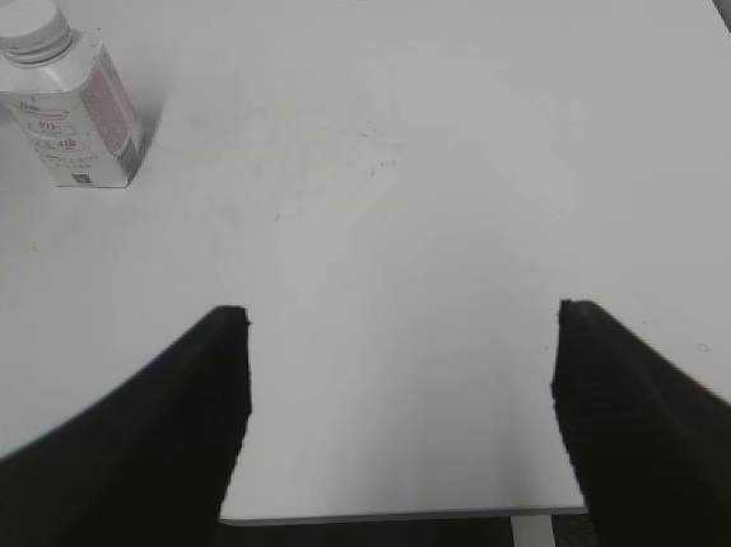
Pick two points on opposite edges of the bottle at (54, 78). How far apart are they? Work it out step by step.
Actual span ~ 12.9 cm
Edges: (17, 0), (106, 187)
Span in the image = sqrt((106 - 17)**2 + (187 - 0)**2) = 207 px
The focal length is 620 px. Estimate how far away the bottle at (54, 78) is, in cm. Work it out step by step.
Depth = focal length * actual span / span in the image = 620 * 12.9 / 207 = 38.6 cm
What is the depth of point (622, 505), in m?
0.09
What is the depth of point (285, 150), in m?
0.47
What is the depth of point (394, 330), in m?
0.38
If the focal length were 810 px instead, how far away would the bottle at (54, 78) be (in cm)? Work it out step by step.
Depth = focal length * actual span / span in the image = 810 * 12.9 / 207 = 50.5 cm
